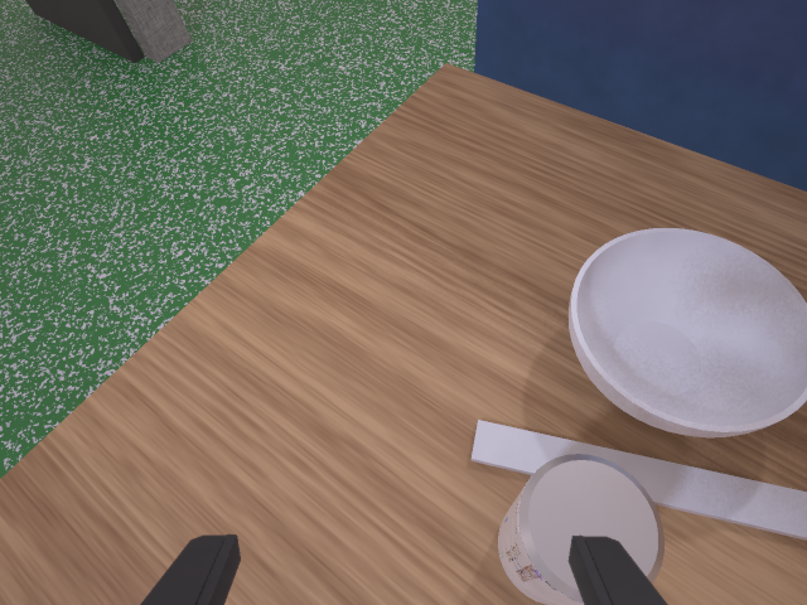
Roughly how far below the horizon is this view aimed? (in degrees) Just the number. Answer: 58
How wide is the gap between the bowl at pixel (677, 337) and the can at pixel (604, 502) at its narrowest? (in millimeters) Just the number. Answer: 61
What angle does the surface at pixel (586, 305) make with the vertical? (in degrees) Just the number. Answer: 36
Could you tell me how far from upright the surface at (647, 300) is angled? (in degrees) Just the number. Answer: 53
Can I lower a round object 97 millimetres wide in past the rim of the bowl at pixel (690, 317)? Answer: yes
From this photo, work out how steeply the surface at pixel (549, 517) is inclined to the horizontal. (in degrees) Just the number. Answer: 0
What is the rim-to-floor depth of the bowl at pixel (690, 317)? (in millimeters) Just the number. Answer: 64
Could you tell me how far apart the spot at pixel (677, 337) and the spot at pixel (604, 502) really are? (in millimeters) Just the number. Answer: 223
